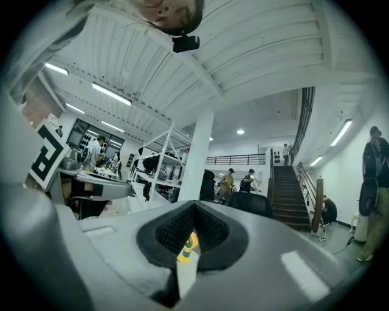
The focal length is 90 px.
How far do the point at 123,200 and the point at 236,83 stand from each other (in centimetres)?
404.0

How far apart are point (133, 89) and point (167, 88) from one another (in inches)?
37.01

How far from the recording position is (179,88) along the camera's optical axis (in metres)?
1.67

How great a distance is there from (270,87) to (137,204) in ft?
11.92

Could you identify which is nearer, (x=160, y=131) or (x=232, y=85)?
(x=232, y=85)

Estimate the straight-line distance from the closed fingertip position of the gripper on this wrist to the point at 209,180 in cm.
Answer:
175.6

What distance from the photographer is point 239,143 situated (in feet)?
22.91

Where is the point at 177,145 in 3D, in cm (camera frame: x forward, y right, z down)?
(206.5, -40.5, -23.6)

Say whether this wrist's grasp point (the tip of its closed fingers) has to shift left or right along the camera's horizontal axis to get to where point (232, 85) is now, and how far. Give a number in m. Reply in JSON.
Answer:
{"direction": "right", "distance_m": 0.692}

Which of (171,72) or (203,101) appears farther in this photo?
(203,101)

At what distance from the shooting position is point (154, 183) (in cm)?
117.7

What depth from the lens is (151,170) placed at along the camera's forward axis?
1393 mm

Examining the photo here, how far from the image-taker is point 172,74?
136.3 cm

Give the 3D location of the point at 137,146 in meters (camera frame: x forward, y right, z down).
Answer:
(4.833, -3.324, -0.531)

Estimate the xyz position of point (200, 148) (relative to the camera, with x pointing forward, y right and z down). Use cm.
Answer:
(151.6, 8.8, -12.1)

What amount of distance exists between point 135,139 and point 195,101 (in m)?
4.38

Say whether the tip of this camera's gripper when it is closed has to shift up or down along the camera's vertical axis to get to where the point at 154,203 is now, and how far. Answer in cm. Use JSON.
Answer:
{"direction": "down", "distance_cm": 72.5}

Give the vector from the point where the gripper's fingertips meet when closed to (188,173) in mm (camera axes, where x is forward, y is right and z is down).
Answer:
(1326, -101, 225)

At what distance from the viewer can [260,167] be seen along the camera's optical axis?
5.11 meters

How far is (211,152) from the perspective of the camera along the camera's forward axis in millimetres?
8167

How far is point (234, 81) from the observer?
1284 mm

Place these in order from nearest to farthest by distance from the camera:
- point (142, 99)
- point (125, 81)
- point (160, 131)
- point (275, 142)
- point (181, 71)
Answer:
point (181, 71)
point (125, 81)
point (142, 99)
point (160, 131)
point (275, 142)

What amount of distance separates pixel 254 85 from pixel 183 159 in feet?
5.84

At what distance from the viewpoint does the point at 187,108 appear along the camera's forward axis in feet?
7.30

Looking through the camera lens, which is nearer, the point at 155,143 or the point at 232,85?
the point at 232,85

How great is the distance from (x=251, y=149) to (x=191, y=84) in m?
6.50

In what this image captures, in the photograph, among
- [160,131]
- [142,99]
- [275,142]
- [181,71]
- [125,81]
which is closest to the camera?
[181,71]
